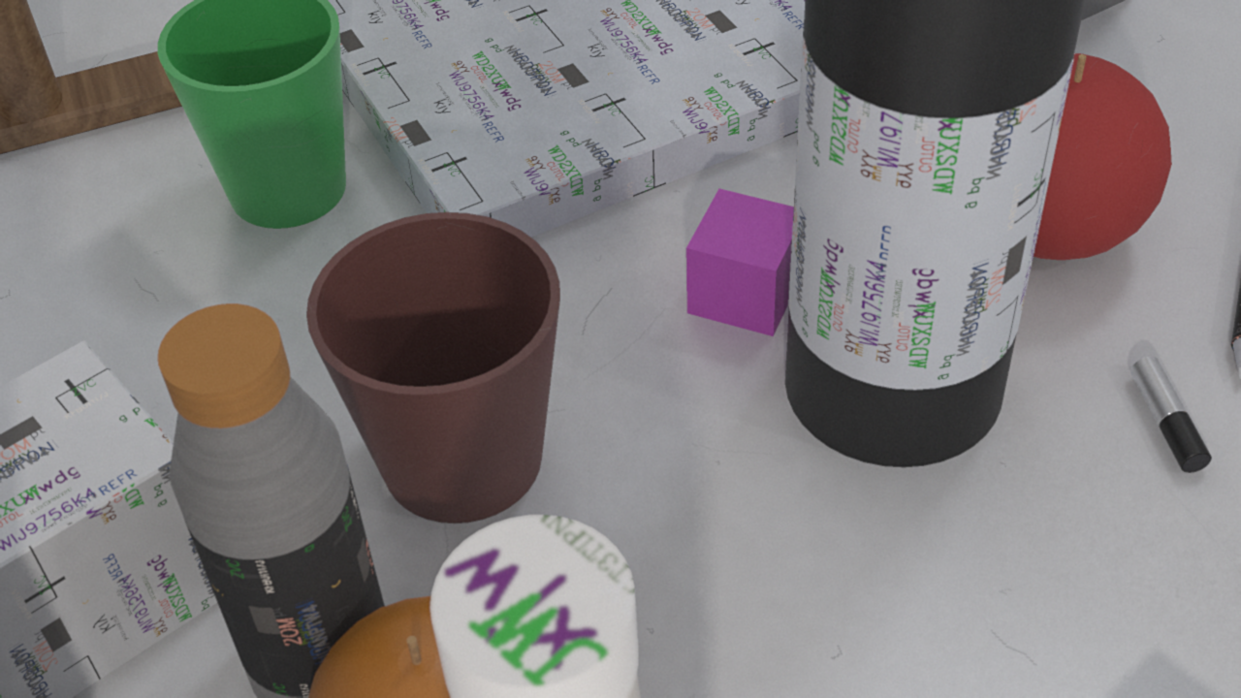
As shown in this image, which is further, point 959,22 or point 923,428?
point 923,428

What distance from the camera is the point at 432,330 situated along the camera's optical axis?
1.790 ft

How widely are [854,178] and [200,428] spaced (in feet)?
0.63

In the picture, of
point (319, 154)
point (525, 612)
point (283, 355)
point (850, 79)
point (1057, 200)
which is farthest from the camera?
point (319, 154)

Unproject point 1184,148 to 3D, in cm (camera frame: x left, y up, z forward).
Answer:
(-22.5, 8.0, 64.5)

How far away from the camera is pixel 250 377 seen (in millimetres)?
389

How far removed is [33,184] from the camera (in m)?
0.66

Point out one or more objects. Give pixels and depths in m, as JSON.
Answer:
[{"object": "block", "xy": [741, 263], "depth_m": 0.564}, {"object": "bottle", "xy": [265, 496], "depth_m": 0.410}]

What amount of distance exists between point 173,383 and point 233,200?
25.4cm

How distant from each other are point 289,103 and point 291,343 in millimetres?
87

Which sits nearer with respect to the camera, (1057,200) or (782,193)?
(1057,200)

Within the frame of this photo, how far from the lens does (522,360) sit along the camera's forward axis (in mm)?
476

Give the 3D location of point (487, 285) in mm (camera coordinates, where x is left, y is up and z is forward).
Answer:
(44, 21, 532)

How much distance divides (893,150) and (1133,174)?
0.15 m

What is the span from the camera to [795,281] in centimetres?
52.0

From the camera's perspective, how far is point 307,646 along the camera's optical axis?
0.46 m

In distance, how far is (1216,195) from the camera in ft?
2.05

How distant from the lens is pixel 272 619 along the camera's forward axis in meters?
0.45
